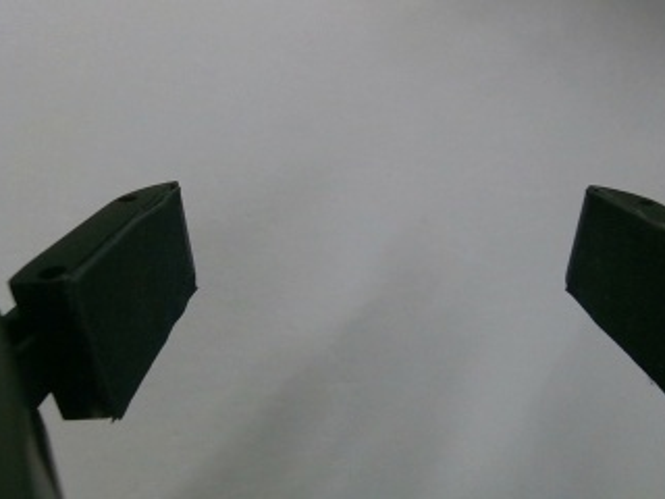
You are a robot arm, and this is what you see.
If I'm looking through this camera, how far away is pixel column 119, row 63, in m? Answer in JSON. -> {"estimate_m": 0.238}
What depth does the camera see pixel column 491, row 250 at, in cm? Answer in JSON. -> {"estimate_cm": 18.2}
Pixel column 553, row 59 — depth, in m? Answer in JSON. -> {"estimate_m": 0.252}
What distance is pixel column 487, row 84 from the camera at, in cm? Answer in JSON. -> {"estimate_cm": 23.9}
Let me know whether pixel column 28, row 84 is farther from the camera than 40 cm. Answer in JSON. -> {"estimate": false}
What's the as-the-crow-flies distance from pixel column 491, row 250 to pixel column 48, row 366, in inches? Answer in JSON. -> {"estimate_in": 6.2}
